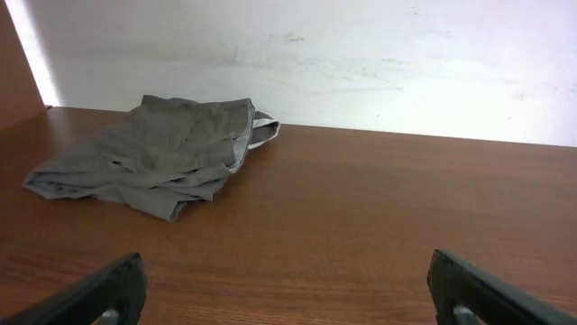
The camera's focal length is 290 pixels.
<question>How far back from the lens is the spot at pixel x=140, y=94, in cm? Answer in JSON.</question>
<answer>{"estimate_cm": 61.9}</answer>
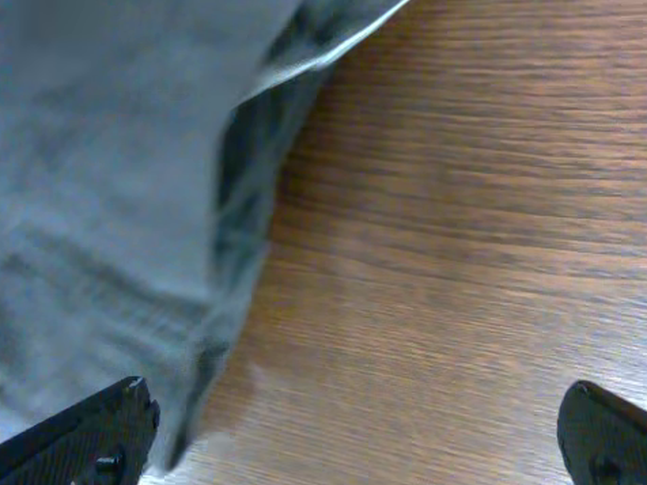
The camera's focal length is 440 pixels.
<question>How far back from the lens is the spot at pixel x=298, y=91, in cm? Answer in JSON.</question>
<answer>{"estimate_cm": 15.1}</answer>
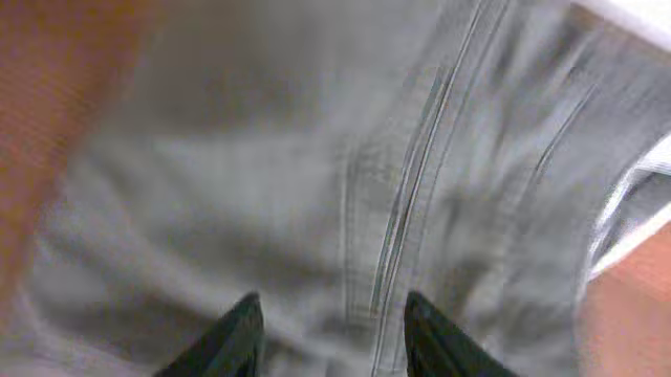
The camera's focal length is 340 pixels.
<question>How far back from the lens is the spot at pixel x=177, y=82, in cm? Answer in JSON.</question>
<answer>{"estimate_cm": 19.9}</answer>
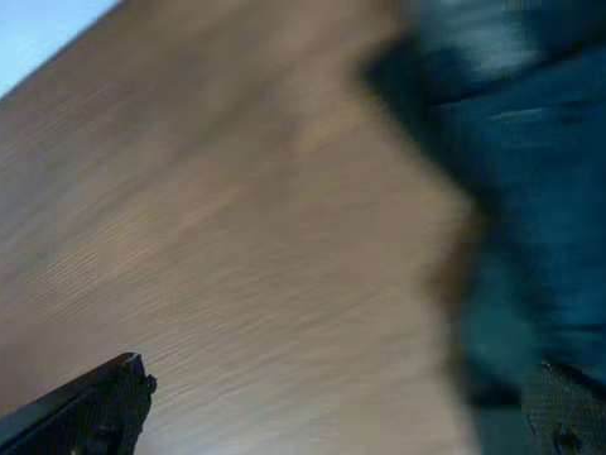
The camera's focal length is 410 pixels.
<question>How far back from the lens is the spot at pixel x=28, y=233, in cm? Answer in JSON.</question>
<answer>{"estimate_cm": 30.5}</answer>
